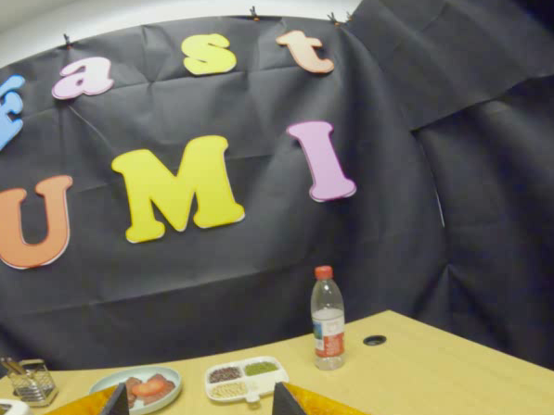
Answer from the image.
1. depth of pixel (176, 289)
~30.4 inches
2. depth of pixel (254, 88)
~38.8 inches
3. depth of pixel (362, 366)
~19.2 inches
4. depth of pixel (454, 173)
~36.3 inches
5. depth of pixel (452, 245)
~38.4 inches
6. depth of pixel (174, 195)
~33.0 inches
7. what depth is pixel (30, 159) at
~28.5 inches
